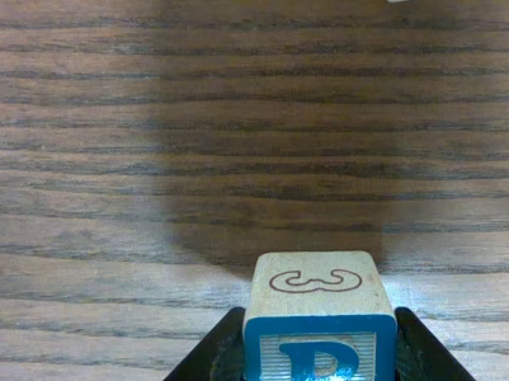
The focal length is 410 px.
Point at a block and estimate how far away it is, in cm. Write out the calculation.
Location: (320, 319)
Edge pixels: (244, 332), (395, 332)
Apparent size = 395 - 244 = 151 px
Physical size: about 2.9 cm
Depth = focal length * physical size / apparent size = 410 * 2.9 / 151 = 7.9 cm
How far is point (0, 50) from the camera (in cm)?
9.3
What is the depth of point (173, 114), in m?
0.098
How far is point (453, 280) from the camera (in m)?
0.111
